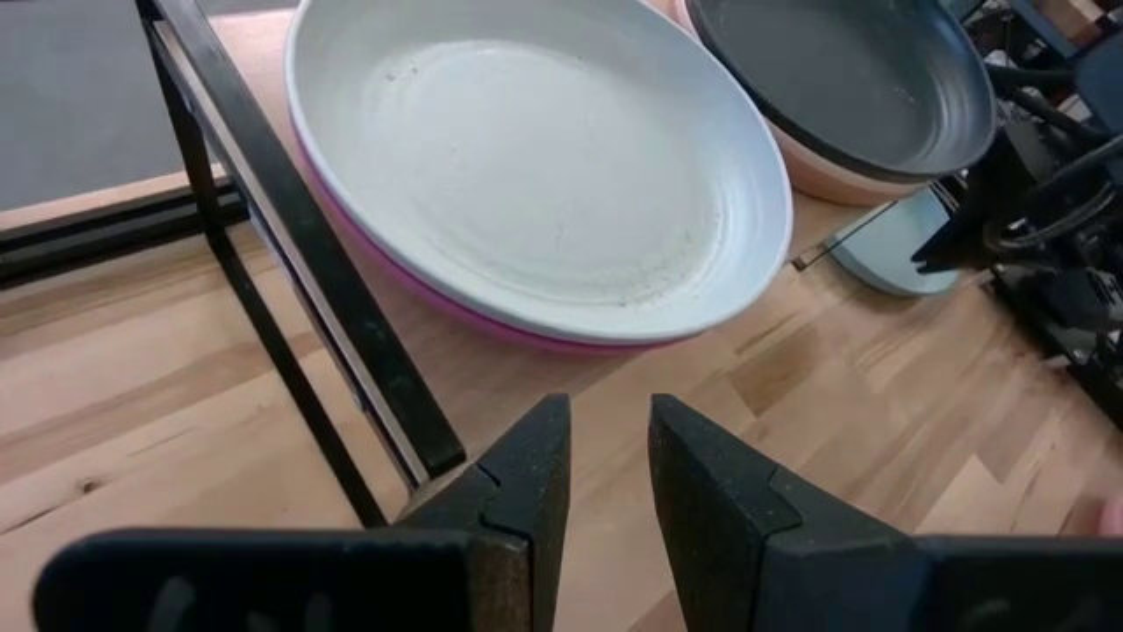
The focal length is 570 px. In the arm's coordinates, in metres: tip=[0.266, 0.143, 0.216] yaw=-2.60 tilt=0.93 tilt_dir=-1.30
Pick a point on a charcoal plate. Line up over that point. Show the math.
Charcoal plate: at (843, 71)
Where the gripper would land: (435, 569)
Gap right in the image ≈ 0.193 m
Gap up in the image ≈ 0.275 m
Image right, in the arm's axes = (cos(yaw), sin(yaw)) = (cos(-2.60), sin(-2.60)) = (-0.857, -0.516)
Image up, in the arm's axes = (-sin(yaw), cos(yaw)) = (0.516, -0.857)
Move = gap right × image right + gap up × image up = 0.193 × (-0.857, -0.516) + 0.275 × (0.516, -0.857) = (-0.024, -0.335) m
Goal = tip + move = (0.266, 0.143) + (-0.024, -0.335) = (0.242, -0.192) m
Distance to move = √((-0.024)² + (-0.335)²) = 0.336 m
Lined up before moving (within 0.02 m)? 0.336 ≥ 0.02, so no
